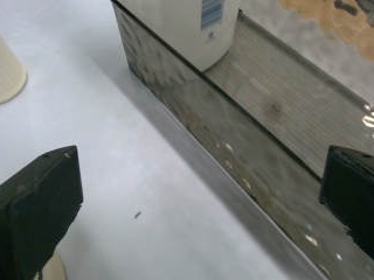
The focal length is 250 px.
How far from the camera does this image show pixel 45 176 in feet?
0.224

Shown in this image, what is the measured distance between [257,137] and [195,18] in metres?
0.107

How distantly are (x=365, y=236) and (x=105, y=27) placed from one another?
29.3 centimetres

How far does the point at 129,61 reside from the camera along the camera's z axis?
0.236 metres

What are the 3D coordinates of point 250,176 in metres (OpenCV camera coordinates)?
(0.042, 0.024, 0.169)

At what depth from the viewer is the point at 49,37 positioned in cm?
26.9

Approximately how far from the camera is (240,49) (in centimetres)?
26.5

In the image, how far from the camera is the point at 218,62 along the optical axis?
256 mm

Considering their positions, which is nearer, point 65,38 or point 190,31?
point 190,31

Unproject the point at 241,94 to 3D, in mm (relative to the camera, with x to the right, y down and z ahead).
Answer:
(50, -42, 237)

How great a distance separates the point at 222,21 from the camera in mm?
209

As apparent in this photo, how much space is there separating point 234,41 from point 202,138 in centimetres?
13.1

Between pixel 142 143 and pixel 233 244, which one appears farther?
pixel 142 143

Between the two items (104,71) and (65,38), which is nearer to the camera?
(104,71)

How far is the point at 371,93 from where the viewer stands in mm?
231

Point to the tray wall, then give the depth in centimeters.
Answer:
[212, 140], 18.8 centimeters

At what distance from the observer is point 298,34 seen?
254 millimetres

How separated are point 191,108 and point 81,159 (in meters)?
0.099
